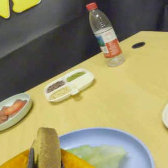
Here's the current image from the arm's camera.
Input: Please report the distance between the lens and the wooden table near (166, 57).
1) 45.2 centimeters 2) 27.6 centimeters 3) 16.8 centimeters
Output: 1) 45.2 centimeters
Input: What's the depth of the light blue plate near (139, 163) in this frame?
1) 25.5 centimeters 2) 12.7 centimeters 3) 18.0 centimeters
Output: 3) 18.0 centimeters
Input: Roughly how far is the wooden table near (166, 57) from the light blue plate near (139, 163) in the actual scene?
1) 38.1 centimeters 2) 57.5 centimeters
Output: 1) 38.1 centimeters
Input: From the camera, how far is the spot at pixel (23, 114)?
1) 15.5 centimeters 2) 9.2 centimeters 3) 26.3 centimeters 4) 44.6 centimeters
Output: 4) 44.6 centimeters
